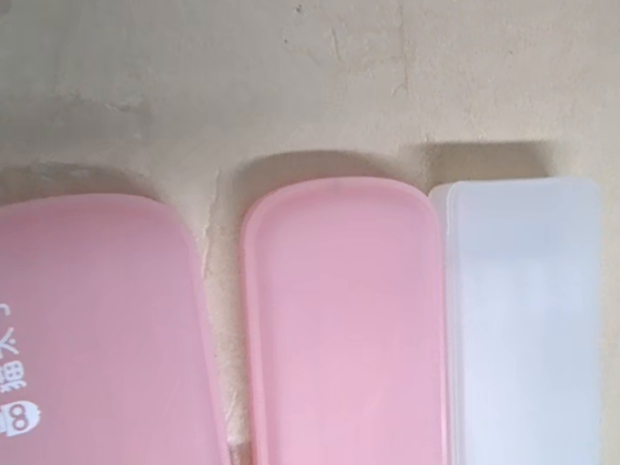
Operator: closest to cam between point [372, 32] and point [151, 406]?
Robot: point [151, 406]
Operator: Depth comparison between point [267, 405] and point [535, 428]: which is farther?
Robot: point [535, 428]
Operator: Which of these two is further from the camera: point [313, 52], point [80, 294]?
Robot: point [313, 52]
